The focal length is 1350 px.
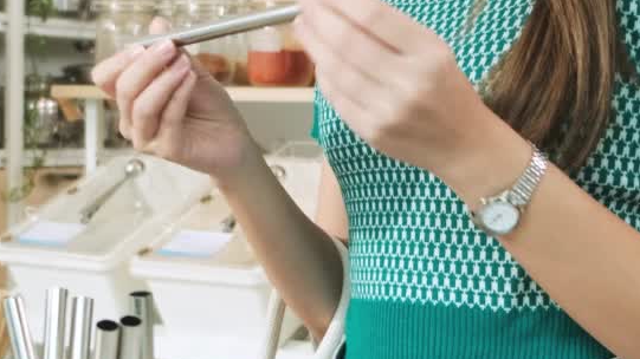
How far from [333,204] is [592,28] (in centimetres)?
34

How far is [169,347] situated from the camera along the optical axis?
2398mm

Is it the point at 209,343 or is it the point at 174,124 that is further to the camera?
the point at 209,343

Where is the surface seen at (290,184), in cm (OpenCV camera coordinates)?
(-5, 1, 248)

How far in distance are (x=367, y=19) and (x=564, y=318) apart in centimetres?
27

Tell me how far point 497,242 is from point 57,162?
10.6 ft

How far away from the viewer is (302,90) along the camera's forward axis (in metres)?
2.43

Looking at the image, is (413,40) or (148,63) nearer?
(413,40)

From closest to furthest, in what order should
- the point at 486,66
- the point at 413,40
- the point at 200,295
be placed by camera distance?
the point at 413,40 < the point at 486,66 < the point at 200,295

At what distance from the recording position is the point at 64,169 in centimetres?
404

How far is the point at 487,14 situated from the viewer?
3.14ft

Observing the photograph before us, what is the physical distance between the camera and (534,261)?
2.66 feet

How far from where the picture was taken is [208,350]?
7.77ft

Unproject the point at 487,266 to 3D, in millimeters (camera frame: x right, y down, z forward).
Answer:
(113, 58, 923)

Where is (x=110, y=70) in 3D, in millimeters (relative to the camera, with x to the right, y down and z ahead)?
(-154, -81, 990)

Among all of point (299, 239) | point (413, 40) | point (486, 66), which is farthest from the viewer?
point (299, 239)

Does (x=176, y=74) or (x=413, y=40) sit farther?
(x=176, y=74)

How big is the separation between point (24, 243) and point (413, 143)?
1848 mm

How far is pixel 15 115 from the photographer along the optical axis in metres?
3.86

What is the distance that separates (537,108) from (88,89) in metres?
2.04

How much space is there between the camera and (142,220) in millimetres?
2558

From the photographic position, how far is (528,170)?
2.62 ft

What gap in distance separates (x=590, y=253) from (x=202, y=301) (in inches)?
62.6
